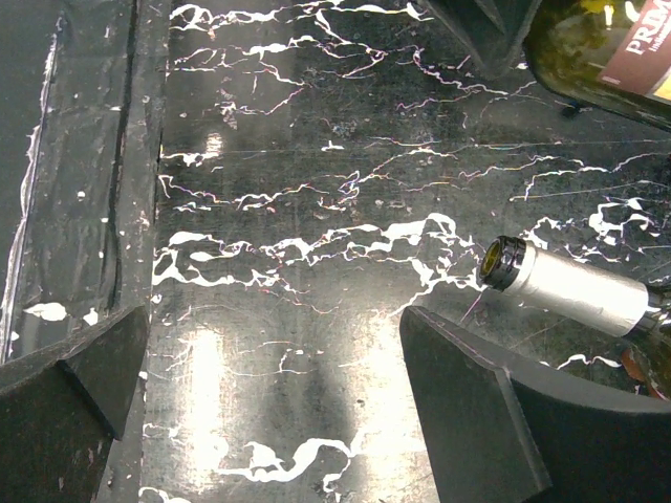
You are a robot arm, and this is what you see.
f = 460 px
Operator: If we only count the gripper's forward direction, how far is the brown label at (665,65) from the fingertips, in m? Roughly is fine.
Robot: 0.14
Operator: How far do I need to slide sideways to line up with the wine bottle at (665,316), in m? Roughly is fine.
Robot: right: 0.18
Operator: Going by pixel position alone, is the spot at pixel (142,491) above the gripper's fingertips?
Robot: no
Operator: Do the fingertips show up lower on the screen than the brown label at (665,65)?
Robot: yes
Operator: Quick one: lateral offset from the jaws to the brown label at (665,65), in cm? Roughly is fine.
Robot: right: 20
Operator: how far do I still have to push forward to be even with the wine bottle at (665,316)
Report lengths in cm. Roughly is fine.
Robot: 3
